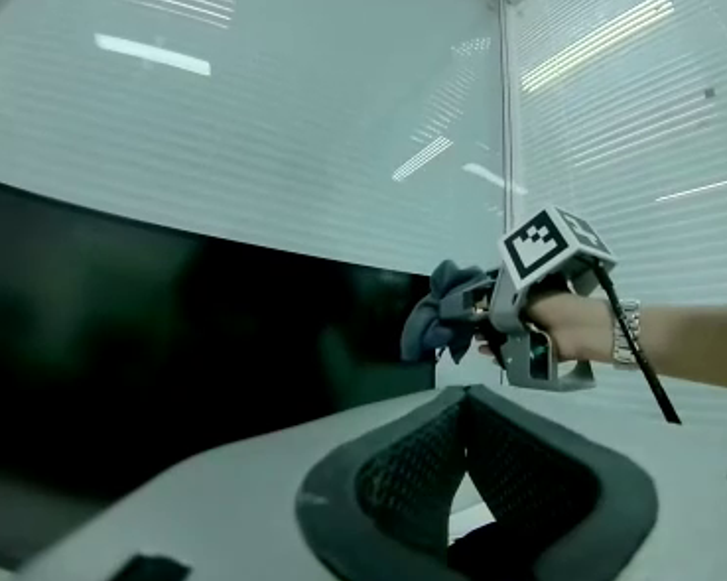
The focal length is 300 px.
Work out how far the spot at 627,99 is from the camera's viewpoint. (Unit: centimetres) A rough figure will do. approximately 37 centimetres
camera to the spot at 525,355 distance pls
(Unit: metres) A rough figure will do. approximately 0.24 metres
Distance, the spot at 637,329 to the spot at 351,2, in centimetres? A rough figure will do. approximately 85 centimetres
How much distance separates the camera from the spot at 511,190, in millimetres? approximately 671 millimetres
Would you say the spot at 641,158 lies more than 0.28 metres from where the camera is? yes
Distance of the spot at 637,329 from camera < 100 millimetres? no
